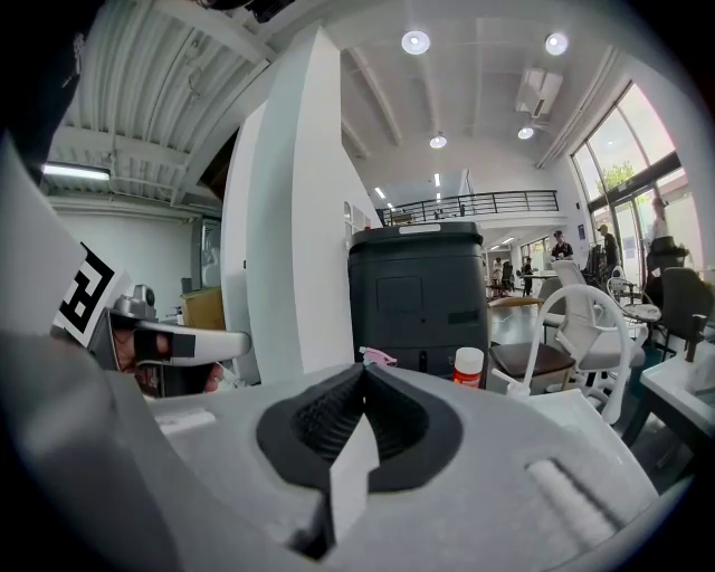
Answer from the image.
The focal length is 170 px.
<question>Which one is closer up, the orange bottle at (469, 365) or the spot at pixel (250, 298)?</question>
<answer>The orange bottle at (469, 365)</answer>
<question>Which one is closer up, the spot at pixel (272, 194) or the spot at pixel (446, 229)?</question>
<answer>The spot at pixel (272, 194)</answer>
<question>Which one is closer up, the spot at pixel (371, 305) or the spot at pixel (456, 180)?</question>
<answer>The spot at pixel (371, 305)</answer>
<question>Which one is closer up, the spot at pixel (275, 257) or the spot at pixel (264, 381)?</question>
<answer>The spot at pixel (275, 257)</answer>
